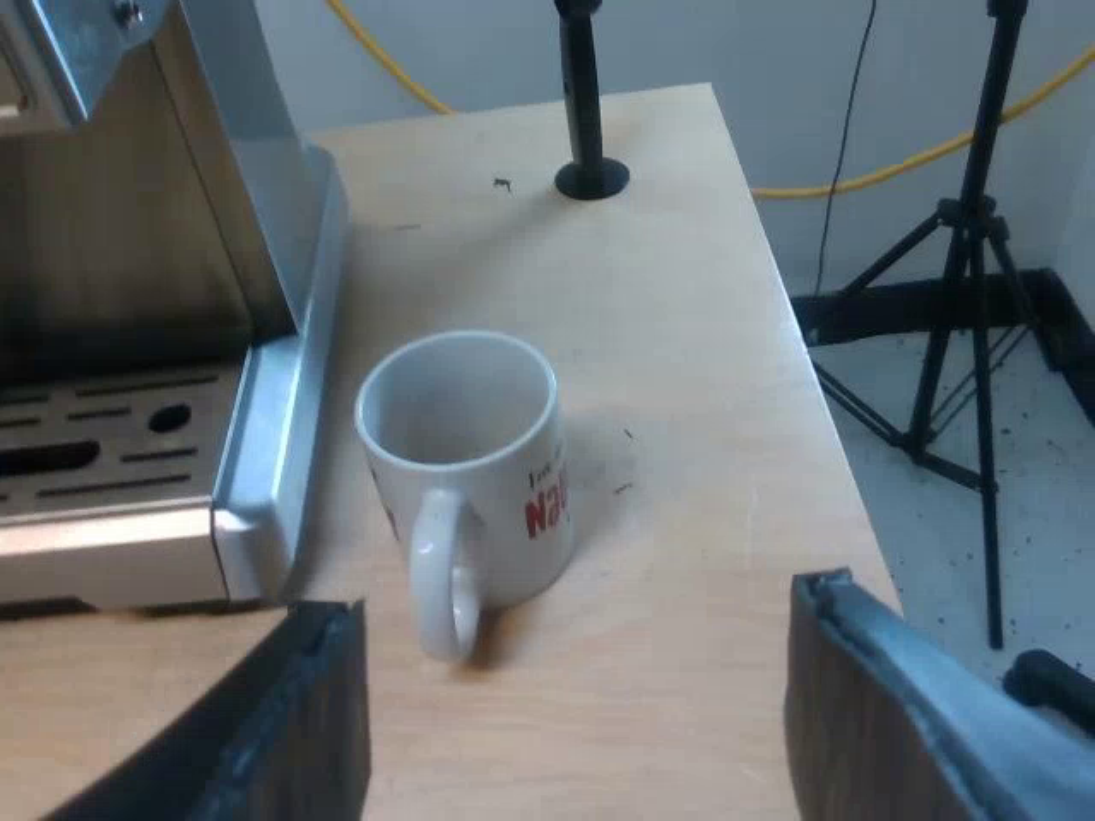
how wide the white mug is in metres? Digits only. 0.075
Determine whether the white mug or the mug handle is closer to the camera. mug handle
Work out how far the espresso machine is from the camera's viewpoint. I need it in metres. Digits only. 0.479
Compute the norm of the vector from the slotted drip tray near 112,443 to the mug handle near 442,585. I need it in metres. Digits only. 0.189
